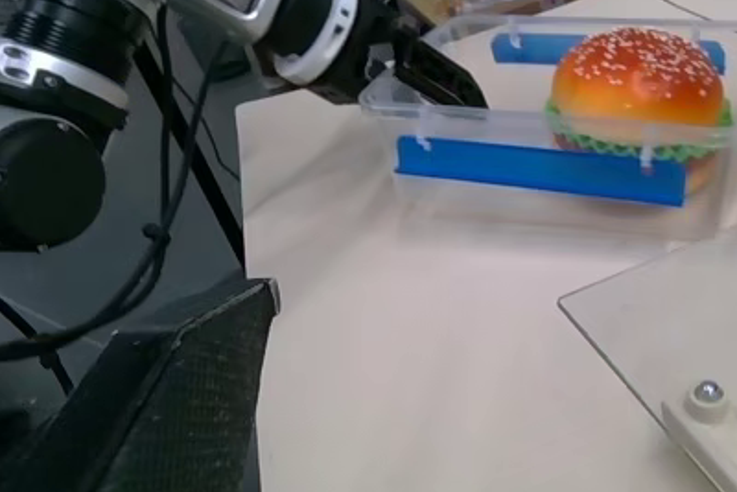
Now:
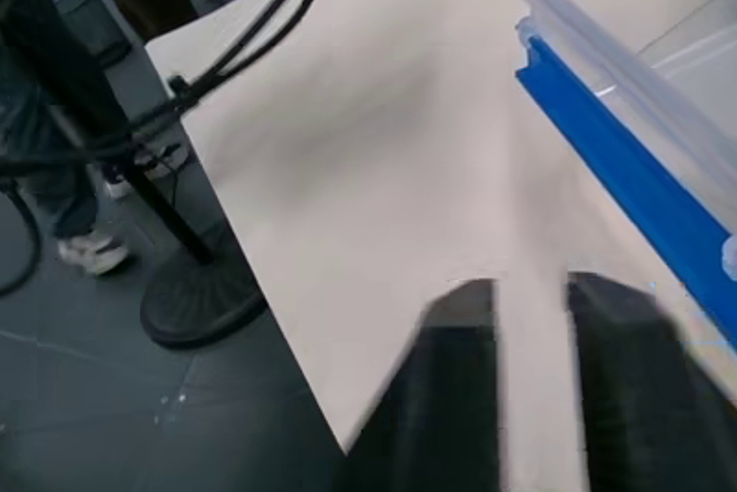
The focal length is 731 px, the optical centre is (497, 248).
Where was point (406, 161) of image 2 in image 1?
[436, 303]
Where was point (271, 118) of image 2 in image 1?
[329, 218]
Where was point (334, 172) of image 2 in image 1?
[367, 294]
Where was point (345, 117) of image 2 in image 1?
[395, 237]
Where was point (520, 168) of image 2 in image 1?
[537, 349]
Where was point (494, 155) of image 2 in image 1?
[518, 326]
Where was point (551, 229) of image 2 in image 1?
[547, 429]
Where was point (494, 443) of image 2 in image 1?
on the gripper
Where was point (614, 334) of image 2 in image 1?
on the gripper
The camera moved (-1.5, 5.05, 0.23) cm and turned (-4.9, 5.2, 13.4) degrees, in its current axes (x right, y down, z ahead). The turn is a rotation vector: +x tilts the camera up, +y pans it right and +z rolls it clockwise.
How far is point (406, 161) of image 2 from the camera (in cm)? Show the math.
Same point in image 1: (436, 303)
Lens distortion: small
Corrected for the turn = (436, 303) rotated by (4.9, -5.2, -13.4) degrees = (377, 262)
Disparity in y = 262 - 161 = 101 px
Pixels from centre = 262 - 248 = 14 px
Depth = (focal length * move down - pixels from centre * move ahead) / disparity = (731 * 5.05 - 14 * 0.23) / 101 = (3691.55 - 3.22) / 101 = 3688.33 / 101 = 36.5 cm
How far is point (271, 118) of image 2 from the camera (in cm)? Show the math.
Same point in image 1: (329, 218)
Lens distortion: small
Corrected for the turn = (329, 218) rotated by (4.9, -5.2, -13.4) degrees = (247, 203)
Disparity in y = 203 - 118 = 85 px
Pixels from centre = 203 - 248 = -45 px
Depth = (focal length * move down - pixels from centre * move ahead) / disparity = (731 * 5.05 - (-45) * 0.23) / 85 = (3691.55 - (-10.35)) / 85 = 3701.9 / 85 = 43.6 cm
